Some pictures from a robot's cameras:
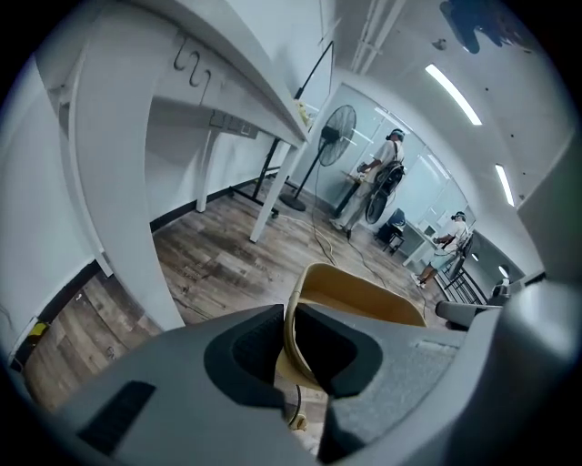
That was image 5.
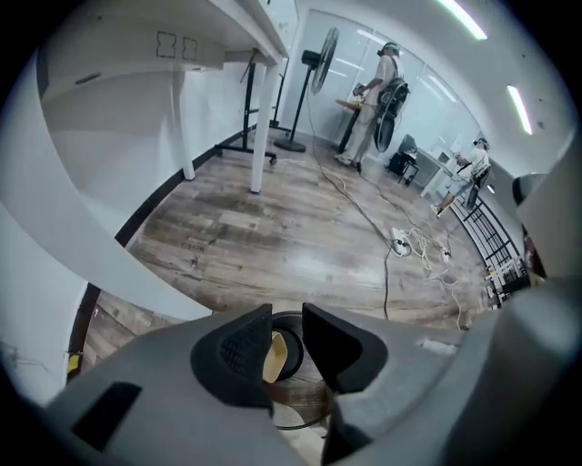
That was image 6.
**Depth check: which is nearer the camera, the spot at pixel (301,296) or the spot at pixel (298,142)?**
spot at pixel (301,296)

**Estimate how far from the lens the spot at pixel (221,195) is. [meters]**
0.79

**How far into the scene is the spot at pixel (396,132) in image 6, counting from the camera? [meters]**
2.13

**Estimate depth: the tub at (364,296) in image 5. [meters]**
0.15

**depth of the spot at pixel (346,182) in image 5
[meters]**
2.94

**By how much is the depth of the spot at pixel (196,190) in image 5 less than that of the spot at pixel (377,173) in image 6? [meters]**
1.08

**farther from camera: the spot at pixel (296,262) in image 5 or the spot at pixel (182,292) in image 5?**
spot at pixel (296,262) in image 5

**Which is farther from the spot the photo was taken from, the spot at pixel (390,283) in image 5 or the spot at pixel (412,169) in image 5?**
spot at pixel (412,169) in image 5

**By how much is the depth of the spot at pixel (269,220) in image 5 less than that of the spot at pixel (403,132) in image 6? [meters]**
0.73

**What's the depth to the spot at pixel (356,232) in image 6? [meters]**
0.87

